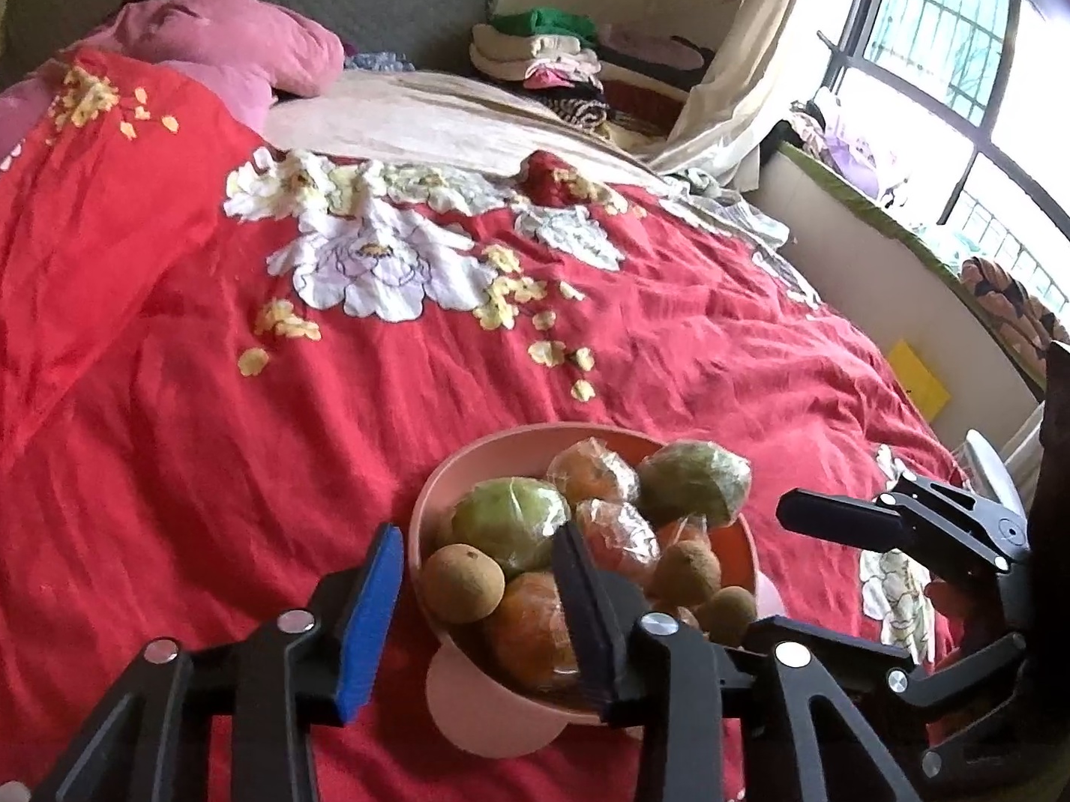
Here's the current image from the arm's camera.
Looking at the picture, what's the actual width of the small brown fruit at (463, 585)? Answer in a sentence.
The physical width of the small brown fruit at (463, 585) comes out to 27 mm.
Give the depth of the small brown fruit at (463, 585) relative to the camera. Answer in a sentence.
The camera is separated from the small brown fruit at (463, 585) by 136 mm.
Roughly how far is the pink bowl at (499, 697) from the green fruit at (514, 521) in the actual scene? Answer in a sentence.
The 3D distance between the pink bowl and the green fruit at (514, 521) comes to 61 mm.
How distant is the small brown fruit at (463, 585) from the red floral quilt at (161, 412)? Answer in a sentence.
The small brown fruit at (463, 585) lies at a distance from the red floral quilt of about 152 mm.
